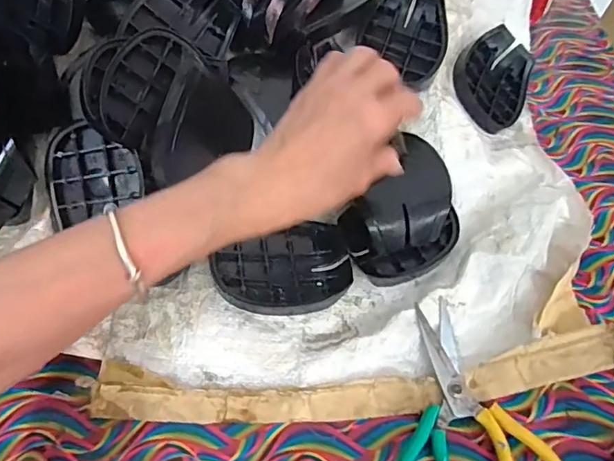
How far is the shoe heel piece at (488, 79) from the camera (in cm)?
51.9
